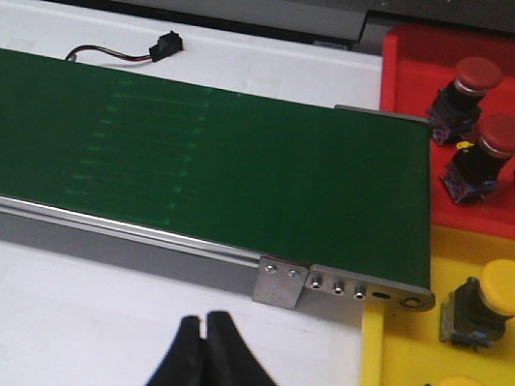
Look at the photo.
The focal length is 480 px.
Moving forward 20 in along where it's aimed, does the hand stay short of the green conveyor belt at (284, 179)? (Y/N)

N.

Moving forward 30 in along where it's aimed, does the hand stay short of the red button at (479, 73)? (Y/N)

N.

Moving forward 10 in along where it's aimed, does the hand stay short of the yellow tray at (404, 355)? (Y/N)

N.

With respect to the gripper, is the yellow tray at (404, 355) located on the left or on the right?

Right.

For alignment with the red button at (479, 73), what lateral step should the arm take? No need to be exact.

Right by 23 cm.

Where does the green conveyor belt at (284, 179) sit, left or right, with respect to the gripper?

Right.

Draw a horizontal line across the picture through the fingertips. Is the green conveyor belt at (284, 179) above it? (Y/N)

Y.

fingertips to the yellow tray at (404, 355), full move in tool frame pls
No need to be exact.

Right by 14 cm; down by 14 cm; forward by 20 cm.

